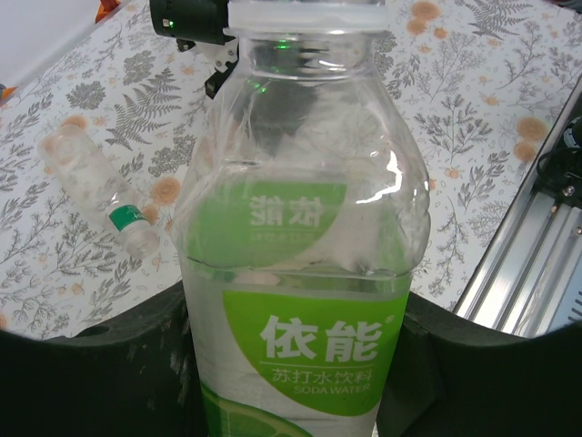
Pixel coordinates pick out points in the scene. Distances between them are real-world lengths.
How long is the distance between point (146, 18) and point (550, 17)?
2.192 feet

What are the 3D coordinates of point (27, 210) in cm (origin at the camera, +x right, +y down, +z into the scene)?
(-35.4, -1.2, 48.0)

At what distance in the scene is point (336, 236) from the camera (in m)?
0.08

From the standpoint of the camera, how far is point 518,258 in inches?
16.55

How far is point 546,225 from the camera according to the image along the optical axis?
0.43m

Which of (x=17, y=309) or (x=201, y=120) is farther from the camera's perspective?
(x=201, y=120)

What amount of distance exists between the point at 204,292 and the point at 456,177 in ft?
1.50

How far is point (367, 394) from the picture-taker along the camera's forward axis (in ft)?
0.30

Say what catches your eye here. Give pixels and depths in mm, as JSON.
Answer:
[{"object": "green label", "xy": [314, 378], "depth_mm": 87}]

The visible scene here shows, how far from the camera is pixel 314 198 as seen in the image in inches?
3.15

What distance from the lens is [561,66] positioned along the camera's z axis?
0.53m

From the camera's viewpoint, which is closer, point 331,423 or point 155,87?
point 331,423

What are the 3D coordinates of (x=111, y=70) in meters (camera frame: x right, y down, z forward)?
(-0.285, -0.240, 0.572)

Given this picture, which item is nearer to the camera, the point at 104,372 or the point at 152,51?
the point at 104,372

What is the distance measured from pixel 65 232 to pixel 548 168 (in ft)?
2.07

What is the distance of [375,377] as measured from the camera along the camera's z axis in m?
0.09

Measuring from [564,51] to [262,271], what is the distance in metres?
0.68

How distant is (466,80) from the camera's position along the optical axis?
52.5 cm
